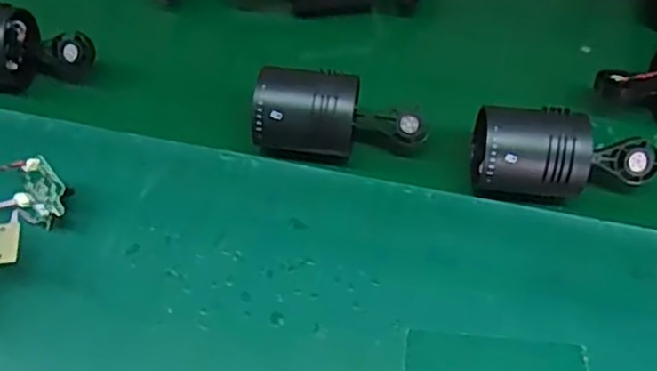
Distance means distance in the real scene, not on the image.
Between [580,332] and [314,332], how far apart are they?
153mm

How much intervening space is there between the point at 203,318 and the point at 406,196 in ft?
0.49

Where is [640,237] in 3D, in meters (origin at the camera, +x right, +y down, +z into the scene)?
(0.200, 0.034, 0.428)

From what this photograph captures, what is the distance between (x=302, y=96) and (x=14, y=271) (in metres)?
0.20

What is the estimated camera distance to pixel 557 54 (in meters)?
0.59

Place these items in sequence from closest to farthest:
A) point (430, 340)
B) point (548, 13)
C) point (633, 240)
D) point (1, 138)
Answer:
point (430, 340), point (633, 240), point (1, 138), point (548, 13)

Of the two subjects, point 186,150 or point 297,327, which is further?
point 186,150

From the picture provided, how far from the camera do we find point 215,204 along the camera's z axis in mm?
432

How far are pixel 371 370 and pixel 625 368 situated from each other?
5.60 inches

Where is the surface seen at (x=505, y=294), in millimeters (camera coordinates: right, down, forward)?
(106, 65, 399)

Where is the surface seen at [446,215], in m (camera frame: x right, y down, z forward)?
(0.076, 0.019, 0.428)

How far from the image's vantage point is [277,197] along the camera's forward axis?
43.4 cm

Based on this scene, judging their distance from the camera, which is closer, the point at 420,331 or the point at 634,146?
the point at 420,331

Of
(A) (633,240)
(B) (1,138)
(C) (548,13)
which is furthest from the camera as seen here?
(C) (548,13)

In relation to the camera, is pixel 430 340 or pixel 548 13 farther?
pixel 548 13

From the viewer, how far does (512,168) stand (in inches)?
16.33

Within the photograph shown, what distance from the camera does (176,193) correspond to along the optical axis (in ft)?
1.44

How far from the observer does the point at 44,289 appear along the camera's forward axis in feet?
1.29

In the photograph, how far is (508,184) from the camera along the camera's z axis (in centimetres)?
42.3

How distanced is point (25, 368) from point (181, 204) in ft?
0.43

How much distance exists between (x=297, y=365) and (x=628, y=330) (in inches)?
7.58

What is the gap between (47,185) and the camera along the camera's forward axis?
0.41 m

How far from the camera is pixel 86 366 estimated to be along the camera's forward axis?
369mm
